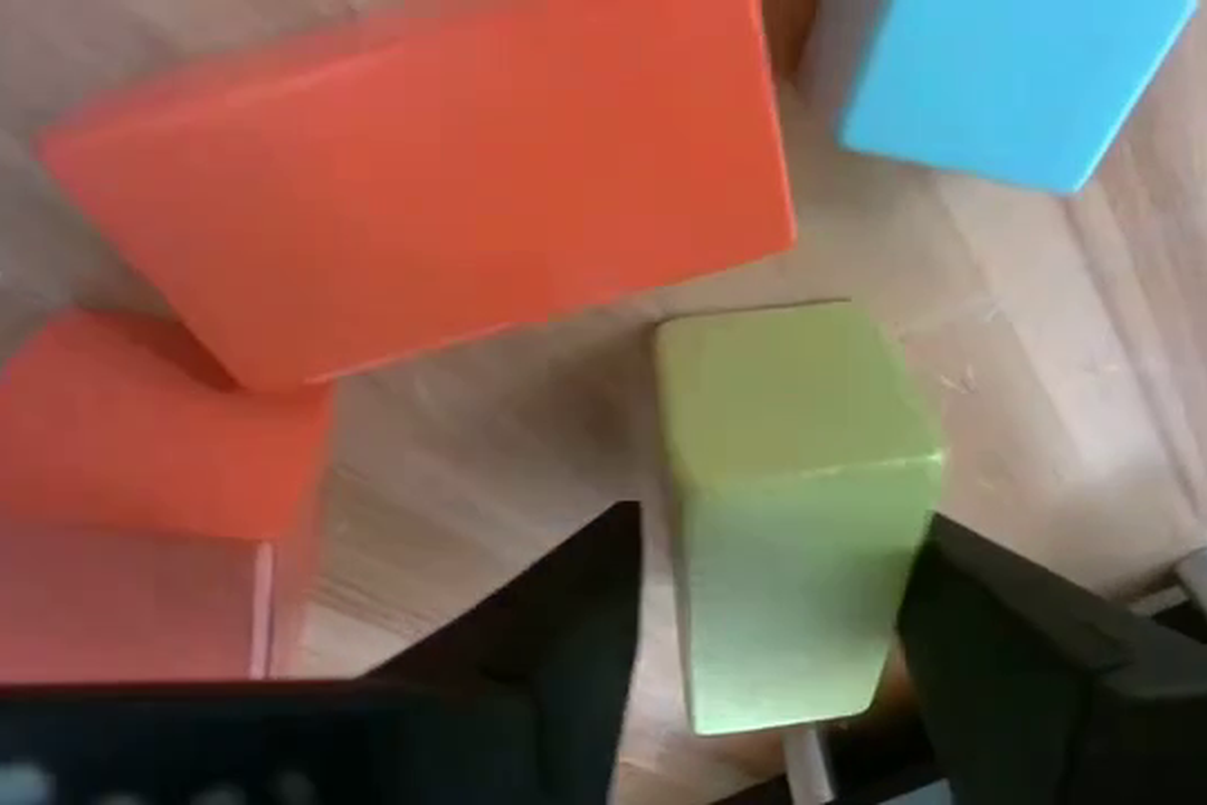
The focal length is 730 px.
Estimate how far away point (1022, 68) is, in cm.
6.5
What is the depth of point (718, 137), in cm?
6.5
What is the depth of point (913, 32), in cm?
6.2
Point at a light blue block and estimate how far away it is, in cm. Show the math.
Position in the image: (1009, 79)
Opposite edges: (814, 97), (1141, 97)
Apparent size = 1141 − 814 = 327 px
True size ≈ 3.1 cm
Distance = focal length × true size ÷ apparent size = 730 × 3.1 ÷ 327 = 6.9 cm
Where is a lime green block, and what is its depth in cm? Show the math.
Position in the image: (792, 504)
Opposite edges: (675, 545), (931, 523)
Apparent size = √((931 − 675)² + (545 − 523)²) = 257 px
True size ≈ 2.9 cm
Distance = focal length × true size ÷ apparent size = 730 × 2.9 ÷ 257 = 8.2 cm
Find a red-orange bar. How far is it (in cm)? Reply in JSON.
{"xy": [445, 180], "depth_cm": 6.4}
